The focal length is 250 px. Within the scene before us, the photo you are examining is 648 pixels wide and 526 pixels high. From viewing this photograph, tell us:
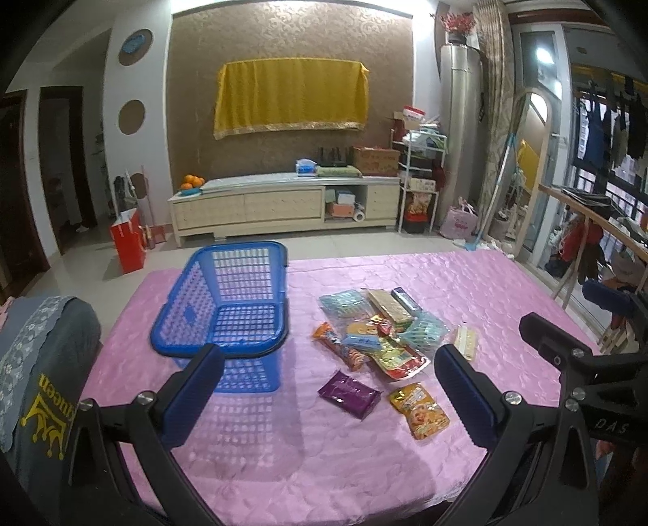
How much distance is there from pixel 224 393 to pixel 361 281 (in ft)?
1.293

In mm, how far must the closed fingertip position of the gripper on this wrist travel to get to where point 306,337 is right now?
313

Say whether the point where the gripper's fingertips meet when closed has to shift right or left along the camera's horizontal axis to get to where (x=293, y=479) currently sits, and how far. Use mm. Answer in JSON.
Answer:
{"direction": "left", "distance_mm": 41}

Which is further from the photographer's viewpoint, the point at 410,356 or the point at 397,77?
the point at 397,77

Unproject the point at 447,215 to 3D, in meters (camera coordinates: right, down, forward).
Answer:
(0.975, -0.457, 1.829)

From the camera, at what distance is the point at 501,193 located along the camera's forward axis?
181.8cm

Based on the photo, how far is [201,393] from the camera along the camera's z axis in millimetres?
80

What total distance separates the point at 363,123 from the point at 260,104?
0.817 meters

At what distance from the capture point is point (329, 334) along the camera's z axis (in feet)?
1.336

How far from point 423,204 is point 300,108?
1.222 metres

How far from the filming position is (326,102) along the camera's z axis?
5.208 feet

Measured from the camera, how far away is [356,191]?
182.7 centimetres

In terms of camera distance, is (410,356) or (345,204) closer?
(410,356)

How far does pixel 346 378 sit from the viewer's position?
347 millimetres

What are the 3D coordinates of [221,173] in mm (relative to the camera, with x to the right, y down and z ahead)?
(-867, -803, 1791)

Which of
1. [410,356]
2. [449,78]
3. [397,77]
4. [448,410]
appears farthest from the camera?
[397,77]

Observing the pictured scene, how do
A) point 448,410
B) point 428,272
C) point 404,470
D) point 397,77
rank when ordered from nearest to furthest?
1. point 404,470
2. point 448,410
3. point 428,272
4. point 397,77

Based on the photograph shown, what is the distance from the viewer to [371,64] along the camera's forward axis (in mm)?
1479

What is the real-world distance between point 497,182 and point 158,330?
7.361ft

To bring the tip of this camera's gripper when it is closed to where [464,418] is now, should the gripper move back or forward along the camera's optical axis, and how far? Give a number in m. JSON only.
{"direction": "back", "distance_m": 0.060}

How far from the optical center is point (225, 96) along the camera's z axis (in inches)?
54.43

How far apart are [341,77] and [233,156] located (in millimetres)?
1063

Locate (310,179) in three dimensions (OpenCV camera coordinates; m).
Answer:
(-0.116, -0.630, 1.628)

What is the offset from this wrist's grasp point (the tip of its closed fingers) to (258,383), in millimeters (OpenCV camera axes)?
(-94, 119, 176)

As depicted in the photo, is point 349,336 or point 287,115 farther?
point 287,115

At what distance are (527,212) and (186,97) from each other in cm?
288.7

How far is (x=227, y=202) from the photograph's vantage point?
1.582m
